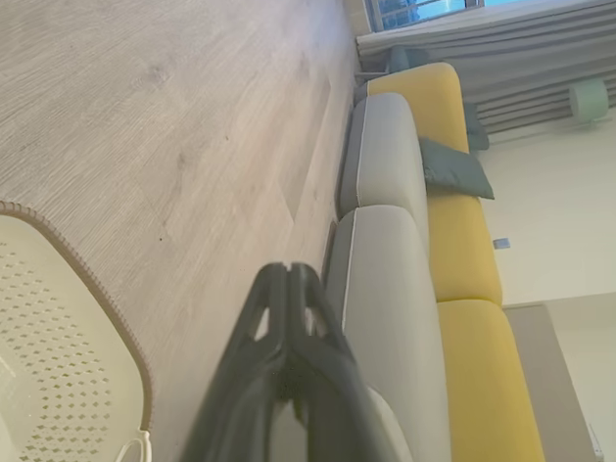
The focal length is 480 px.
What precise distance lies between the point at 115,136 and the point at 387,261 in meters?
1.166

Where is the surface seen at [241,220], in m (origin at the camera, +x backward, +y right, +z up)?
(-1.222, -0.173, 0.027)

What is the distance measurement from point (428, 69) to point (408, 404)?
2.539 metres

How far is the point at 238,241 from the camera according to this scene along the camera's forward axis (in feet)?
3.905

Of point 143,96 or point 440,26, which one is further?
point 440,26

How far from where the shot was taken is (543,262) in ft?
9.268

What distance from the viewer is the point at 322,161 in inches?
84.77

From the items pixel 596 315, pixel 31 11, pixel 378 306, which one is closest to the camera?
pixel 31 11

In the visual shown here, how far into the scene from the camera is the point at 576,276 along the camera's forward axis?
2675 millimetres

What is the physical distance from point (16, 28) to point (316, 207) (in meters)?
1.382

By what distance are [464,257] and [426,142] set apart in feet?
3.281

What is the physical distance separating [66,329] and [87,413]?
0.339 ft

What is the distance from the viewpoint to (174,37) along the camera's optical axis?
1.037 m

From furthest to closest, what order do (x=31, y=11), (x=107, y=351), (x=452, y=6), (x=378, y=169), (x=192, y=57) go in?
1. (x=452, y=6)
2. (x=378, y=169)
3. (x=192, y=57)
4. (x=31, y=11)
5. (x=107, y=351)

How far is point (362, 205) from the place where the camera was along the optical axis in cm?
217.1

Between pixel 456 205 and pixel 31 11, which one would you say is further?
pixel 456 205

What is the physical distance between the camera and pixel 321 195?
80.74 inches

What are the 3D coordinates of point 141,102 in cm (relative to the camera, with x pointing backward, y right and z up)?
(-88.1, -31.3, 24.2)

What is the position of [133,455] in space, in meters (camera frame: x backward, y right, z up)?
(-0.499, -0.183, -0.236)

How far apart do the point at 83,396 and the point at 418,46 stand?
3814 mm

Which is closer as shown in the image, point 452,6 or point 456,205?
point 456,205

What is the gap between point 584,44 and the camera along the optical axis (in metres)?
3.574

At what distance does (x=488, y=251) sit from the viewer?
8.479ft
